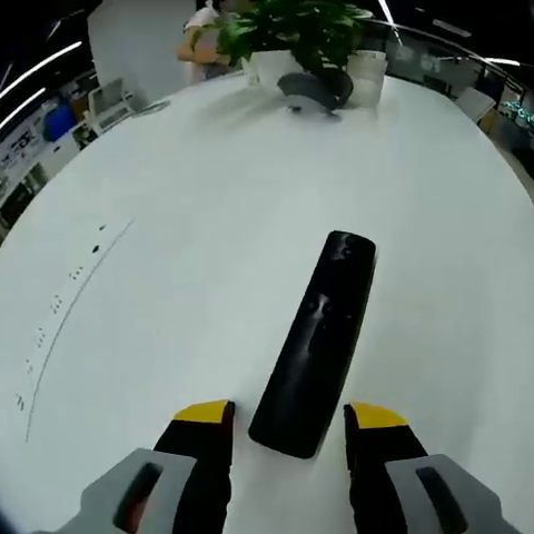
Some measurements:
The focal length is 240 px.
Side to side, the width of the long black remote is about 1.5 inches.
The z-distance from the camera to the long black remote is 4.7 inches.
